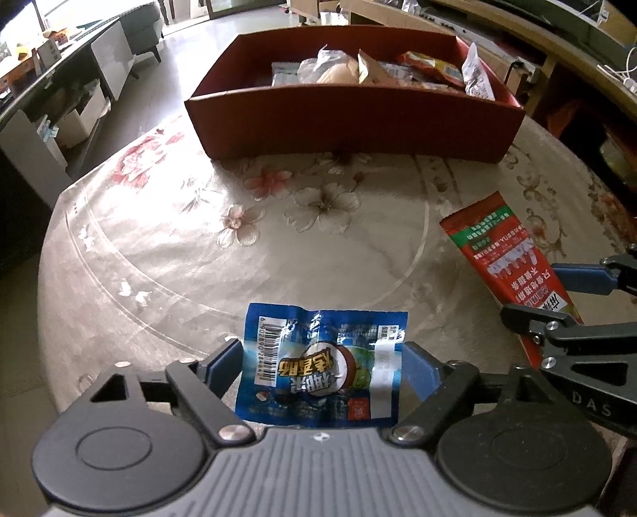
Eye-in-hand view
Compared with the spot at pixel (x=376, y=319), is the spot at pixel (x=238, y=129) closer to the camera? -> no
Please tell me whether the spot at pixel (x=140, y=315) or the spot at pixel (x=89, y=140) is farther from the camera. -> spot at pixel (x=89, y=140)
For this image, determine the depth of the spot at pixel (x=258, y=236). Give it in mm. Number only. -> 202
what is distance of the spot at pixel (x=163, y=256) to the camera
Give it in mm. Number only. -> 198
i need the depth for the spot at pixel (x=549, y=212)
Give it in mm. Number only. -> 206
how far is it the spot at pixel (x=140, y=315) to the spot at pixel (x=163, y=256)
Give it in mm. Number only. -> 47
